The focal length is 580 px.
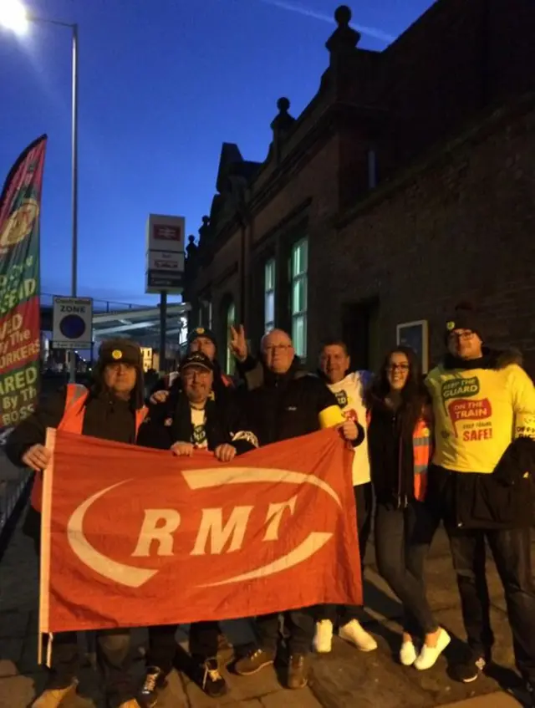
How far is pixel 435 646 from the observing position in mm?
3377

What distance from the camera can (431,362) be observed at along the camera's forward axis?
758cm

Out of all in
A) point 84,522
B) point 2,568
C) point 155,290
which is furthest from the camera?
point 155,290

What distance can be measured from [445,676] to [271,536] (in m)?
1.24

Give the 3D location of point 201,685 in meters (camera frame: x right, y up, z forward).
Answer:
(-0.36, -1.80, 3.14)

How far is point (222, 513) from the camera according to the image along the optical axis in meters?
3.23

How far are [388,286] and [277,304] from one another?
561cm

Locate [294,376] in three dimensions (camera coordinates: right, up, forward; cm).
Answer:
(17, -14, 354)

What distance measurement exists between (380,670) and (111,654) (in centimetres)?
155

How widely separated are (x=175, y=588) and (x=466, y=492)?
164 centimetres

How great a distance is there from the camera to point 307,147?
11.6 m

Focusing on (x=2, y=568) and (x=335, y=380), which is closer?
(x=335, y=380)

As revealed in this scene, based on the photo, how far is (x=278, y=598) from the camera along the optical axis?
3.26 metres

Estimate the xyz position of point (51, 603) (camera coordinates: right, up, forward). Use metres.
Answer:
(-1.08, -1.25, 2.91)

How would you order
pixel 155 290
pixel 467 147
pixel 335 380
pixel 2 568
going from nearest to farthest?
1. pixel 335 380
2. pixel 2 568
3. pixel 467 147
4. pixel 155 290

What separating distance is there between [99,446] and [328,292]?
804 cm

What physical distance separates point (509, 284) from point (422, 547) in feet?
12.8

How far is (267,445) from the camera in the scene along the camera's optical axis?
3340 millimetres

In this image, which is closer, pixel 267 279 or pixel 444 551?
pixel 444 551

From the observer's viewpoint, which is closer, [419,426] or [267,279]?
[419,426]

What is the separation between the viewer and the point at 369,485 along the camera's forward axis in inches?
147

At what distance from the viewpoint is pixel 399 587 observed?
340 centimetres

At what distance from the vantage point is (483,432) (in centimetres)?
315
